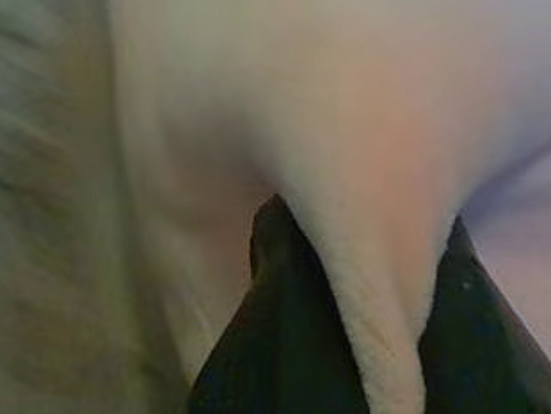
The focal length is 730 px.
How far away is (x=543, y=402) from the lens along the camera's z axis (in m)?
0.06

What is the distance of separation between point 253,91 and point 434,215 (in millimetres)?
26

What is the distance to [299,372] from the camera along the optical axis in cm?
6.2

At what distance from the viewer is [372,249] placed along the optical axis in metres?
0.07

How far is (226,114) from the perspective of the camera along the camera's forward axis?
90 mm

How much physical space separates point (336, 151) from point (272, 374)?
0.02 meters

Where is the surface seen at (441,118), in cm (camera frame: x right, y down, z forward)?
(1.9, -1.0, 8.1)

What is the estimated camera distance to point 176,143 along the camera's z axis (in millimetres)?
110

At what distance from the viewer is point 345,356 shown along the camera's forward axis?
64 millimetres

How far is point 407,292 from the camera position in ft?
0.22

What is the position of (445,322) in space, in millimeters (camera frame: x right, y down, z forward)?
(15, 10, 66)

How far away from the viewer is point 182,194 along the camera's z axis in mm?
114

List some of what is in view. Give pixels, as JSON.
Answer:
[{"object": "pink cloth", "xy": [441, 45]}]
